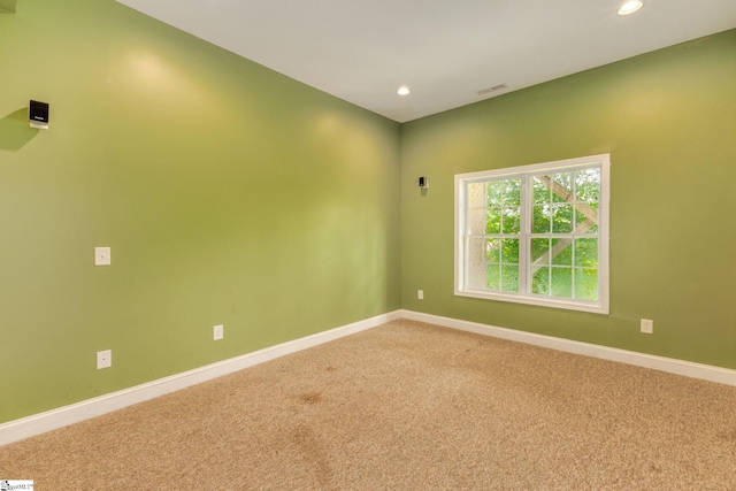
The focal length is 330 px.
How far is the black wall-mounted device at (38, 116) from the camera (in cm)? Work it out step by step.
Edges: (38, 100), (38, 129)
Actual span ≈ 16.6 cm
Span in the image = 129 − 100 = 29 px
Depth = focal length × actual span / span in the image = 330 × 16.6 / 29 = 188.9 cm
